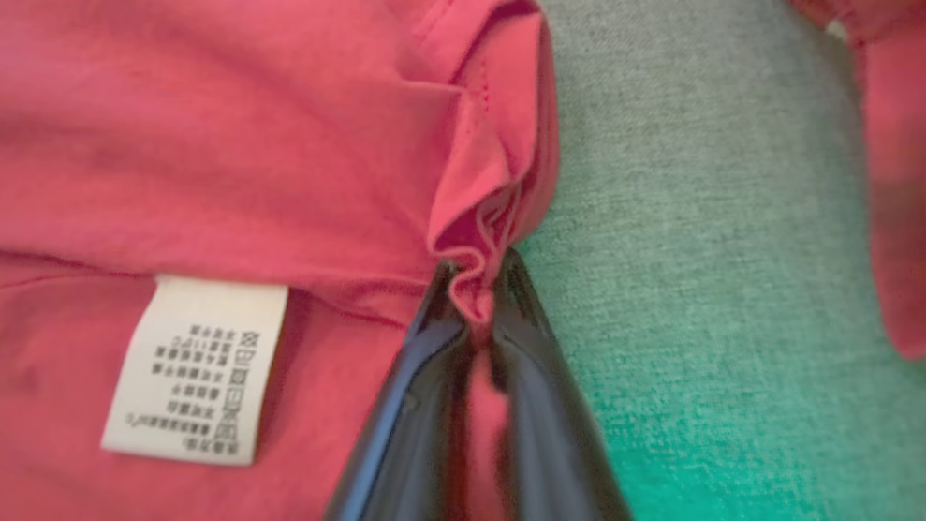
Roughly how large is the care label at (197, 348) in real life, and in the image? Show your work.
True size ≈ 3.4 cm
Opposite edges: (175, 459), (212, 280)
Size in the image = √((212 - 175)² + (459 - 280)²) = 183 px
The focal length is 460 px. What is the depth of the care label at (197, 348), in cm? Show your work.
Depth = focal length × true size / size in the image = 460 × 3.4 / 183 = 8.5 cm
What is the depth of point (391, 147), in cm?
9.5
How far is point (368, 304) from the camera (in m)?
0.092
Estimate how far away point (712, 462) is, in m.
0.088
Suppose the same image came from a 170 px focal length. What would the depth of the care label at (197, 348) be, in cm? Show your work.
Depth = focal length × true size / size in the image = 170 × 3.4 / 183 = 3.2 cm
